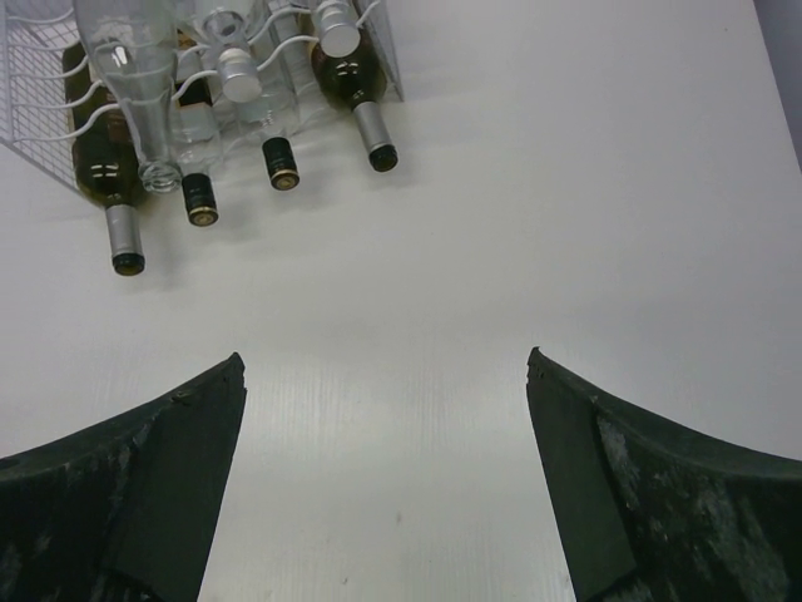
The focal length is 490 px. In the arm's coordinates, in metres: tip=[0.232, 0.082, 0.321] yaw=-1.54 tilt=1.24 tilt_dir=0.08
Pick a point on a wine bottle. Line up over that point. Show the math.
Wine bottle: pixel (352, 80)
Where the gripper would land: (444, 448)
Gap right in the picture ≈ -0.075 m
Gap up in the picture ≈ 0.354 m
Picture right, in the arm's axes = (cos(yaw), sin(yaw)) = (cos(-1.54), sin(-1.54)) = (0.031, -1.000)
Picture up, in the arm's axes = (-sin(yaw), cos(yaw)) = (1.000, 0.031)
Move = gap right × picture right + gap up × picture up = -0.075 × (0.031, -1.000) + 0.354 × (1.000, 0.031) = (0.352, 0.086) m
Goal = tip + move = (0.232, 0.082) + (0.352, 0.086) = (0.584, 0.168) m
Length of the move = √(0.352² + 0.086²) = 0.362 m
Lined up already (within 0.02 m)? 0.362 ≥ 0.02, so no
